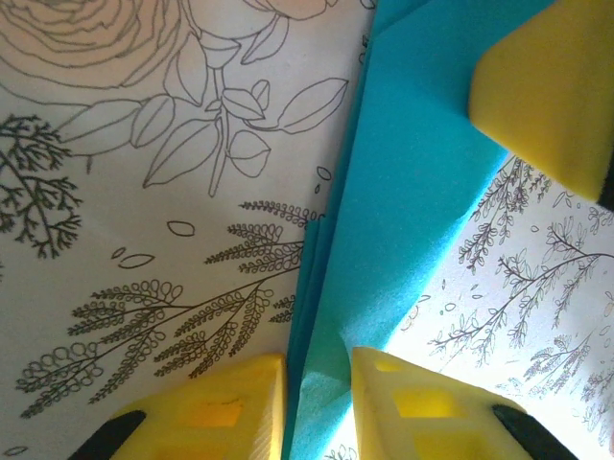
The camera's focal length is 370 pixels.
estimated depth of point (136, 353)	7.4 cm
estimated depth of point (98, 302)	6.9 cm
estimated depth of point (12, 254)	6.1 cm
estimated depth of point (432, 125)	9.4 cm
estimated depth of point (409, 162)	9.4 cm
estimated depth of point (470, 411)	6.2 cm
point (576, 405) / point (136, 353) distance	22.7 cm
